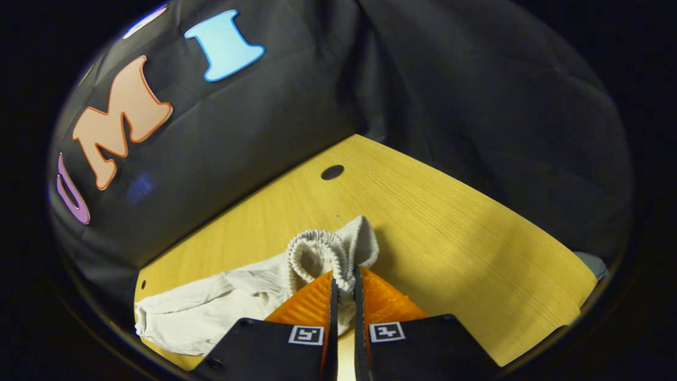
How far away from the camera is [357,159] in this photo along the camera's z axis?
477mm

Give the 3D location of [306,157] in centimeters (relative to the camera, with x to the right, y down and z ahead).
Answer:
(-10.0, -11.6, 58.8)

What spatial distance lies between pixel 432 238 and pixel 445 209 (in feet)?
0.19

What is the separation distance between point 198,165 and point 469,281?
0.65 m

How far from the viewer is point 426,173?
1.082ft

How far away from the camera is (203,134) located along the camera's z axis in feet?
1.37

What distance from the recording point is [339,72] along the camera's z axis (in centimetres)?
48.3

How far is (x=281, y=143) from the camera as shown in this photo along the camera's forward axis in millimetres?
533

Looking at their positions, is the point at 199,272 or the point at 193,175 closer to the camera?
the point at 199,272

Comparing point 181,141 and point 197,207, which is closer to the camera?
point 181,141

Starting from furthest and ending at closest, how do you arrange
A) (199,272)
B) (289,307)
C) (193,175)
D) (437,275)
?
(193,175) → (199,272) → (437,275) → (289,307)

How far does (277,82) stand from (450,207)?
0.51 m

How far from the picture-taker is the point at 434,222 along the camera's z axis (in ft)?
0.78

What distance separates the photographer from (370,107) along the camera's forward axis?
0.59 m

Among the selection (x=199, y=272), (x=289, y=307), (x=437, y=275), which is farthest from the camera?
(x=199, y=272)

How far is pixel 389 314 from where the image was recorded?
2.99 inches

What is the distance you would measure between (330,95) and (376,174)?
0.33 metres

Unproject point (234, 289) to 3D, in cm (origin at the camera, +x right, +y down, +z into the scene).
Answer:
(-16.0, 17.0, 23.2)

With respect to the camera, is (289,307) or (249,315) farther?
(249,315)

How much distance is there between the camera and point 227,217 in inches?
19.09

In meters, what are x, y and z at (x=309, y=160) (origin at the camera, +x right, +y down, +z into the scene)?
(-0.087, -0.104, 0.582)

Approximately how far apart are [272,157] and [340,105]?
272mm

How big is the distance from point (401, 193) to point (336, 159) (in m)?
0.25
